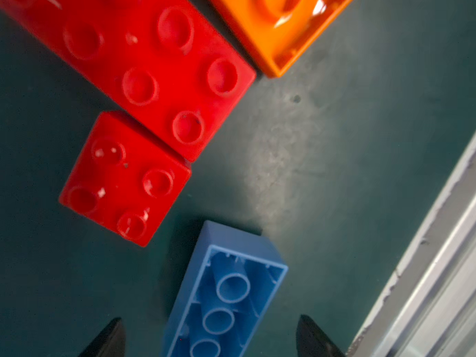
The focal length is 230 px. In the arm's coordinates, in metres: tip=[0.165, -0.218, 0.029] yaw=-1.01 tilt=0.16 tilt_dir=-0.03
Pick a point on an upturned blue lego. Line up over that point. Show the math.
Upturned blue lego: pixel (224, 298)
Spot straight below the gripper: (211, 316)
Offset right in the image ≈ 0.005 m
Offset up in the image ≈ 0.011 m
Image right, in the arm's axes = (cos(yaw), sin(yaw)) = (cos(-1.01), sin(-1.01)) = (0.532, -0.847)
Image up, in the arm's axes = (-sin(yaw), cos(yaw)) = (0.847, 0.532)
Move = offset right · image right + offset up · image up = 0.005 · (0.532, -0.847) + 0.011 · (0.847, 0.532) = (0.012, 0.002) m
Goal = tip + move = (0.165, -0.218) + (0.012, 0.002) = (0.177, -0.216) m
Length of the move = √(0.012² + 0.002²) = 0.012 m
Lined up before the move (within 0.02 m)? 0.012 < 0.02, so yes
